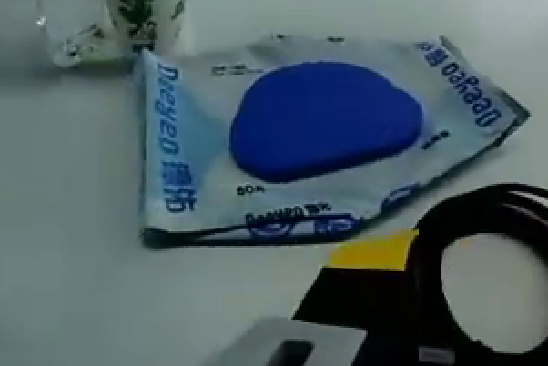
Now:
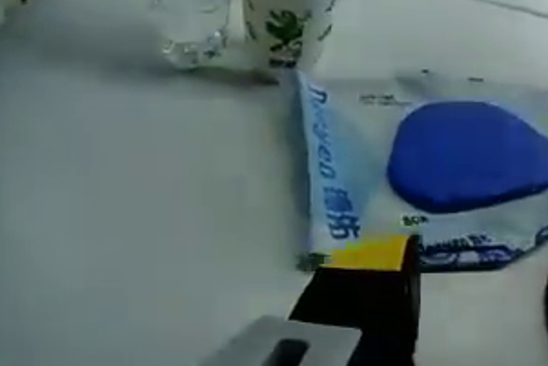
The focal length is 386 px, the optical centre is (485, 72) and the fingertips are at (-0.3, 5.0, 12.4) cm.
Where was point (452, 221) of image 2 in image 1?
[290, 189]
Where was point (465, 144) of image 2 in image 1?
[311, 107]
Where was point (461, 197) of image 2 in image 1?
[302, 163]
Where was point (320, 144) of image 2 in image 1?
[163, 120]
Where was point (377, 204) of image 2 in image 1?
[216, 176]
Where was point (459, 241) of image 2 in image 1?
[293, 210]
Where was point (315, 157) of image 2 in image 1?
[156, 133]
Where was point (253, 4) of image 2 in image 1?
out of view
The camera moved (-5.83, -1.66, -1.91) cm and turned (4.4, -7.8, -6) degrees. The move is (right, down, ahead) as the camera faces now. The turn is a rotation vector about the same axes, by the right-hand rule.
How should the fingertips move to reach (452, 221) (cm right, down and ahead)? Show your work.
Same point in image 1: (290, 189)
Lens distortion: too large to triangulate
Depth ~ 18.5 cm
Right of the camera ~ -1.7 cm
Down from the camera ~ 7.5 cm
Offset = (right, down, depth) - fingertips = (-1.7, 7.5, 18.5) - (-0.3, 5.0, 12.4) = (-1.4, 2.5, 6.1) cm
Between the fingers? no
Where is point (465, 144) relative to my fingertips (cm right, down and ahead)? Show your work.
Same point in image 1: (311, 107)
Lens distortion: too large to triangulate
Depth ~ 22.3 cm
Right of the camera = (x - centre x) * depth / focal length = (465 - 485) * 22.3 / 386 = -1.2 cm
Down from the camera = (y - centre y) * depth / focal length = (144 - 72) * 22.3 / 386 = 4.2 cm
Offset = (right, down, depth) - fingertips = (-1.2, 4.2, 22.3) - (-0.3, 5.0, 12.4) = (-0.9, -0.8, 9.9) cm
Between the fingers? no
